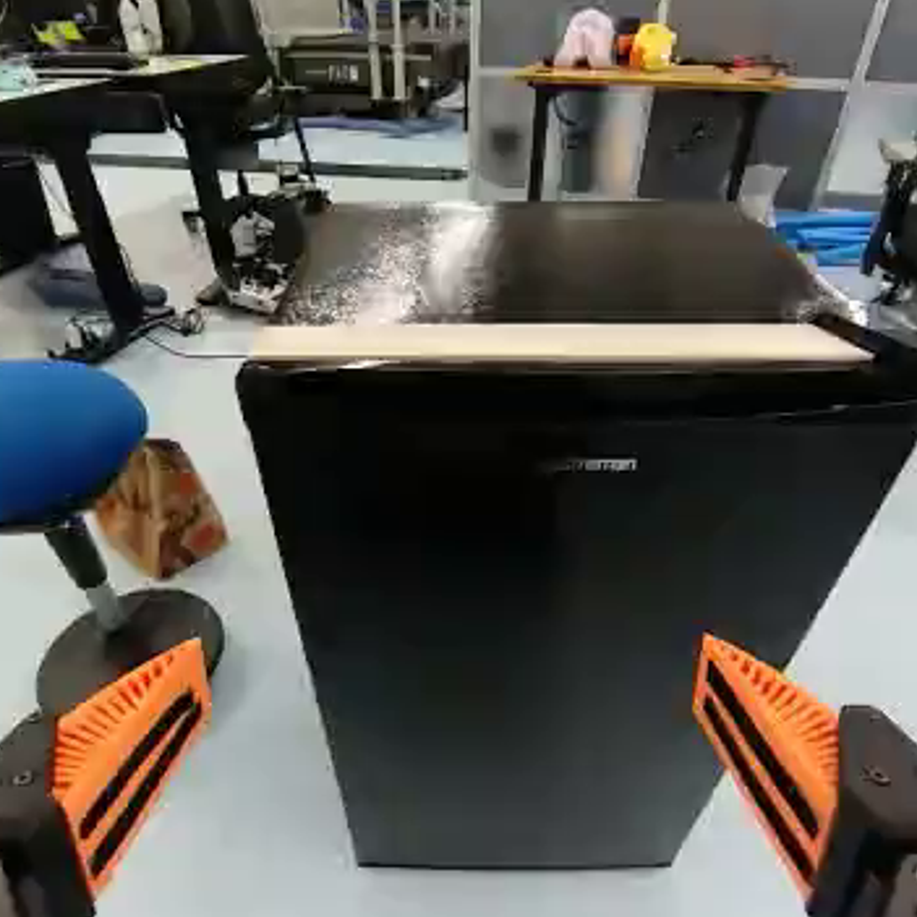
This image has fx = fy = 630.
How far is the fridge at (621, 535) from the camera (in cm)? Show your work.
True span ≈ 45.0 cm
Endpoints: (275, 535), (863, 535)
Apparent span = 863 − 275 = 588 px
Distance from the camera = focal length × true span / apparent span = 630 × 45.0 / 588 = 48.2 cm
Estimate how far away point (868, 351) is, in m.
0.42
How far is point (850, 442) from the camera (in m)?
0.42
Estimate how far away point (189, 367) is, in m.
2.08
